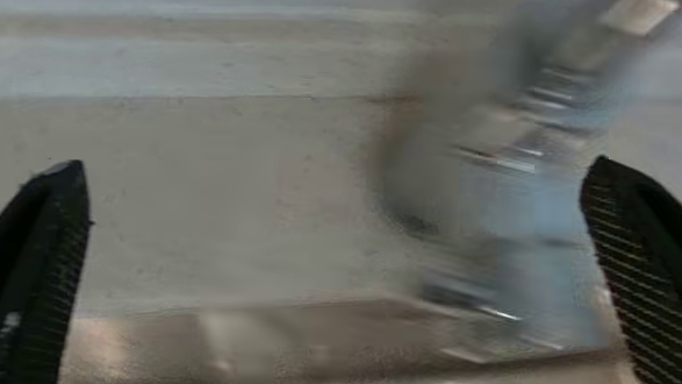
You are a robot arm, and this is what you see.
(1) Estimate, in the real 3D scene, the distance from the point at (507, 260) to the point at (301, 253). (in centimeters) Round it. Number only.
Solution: 9
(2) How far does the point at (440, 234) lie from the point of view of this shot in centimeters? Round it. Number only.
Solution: 34
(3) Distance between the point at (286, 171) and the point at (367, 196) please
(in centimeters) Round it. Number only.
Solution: 4
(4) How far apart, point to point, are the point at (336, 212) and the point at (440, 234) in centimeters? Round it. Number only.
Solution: 5
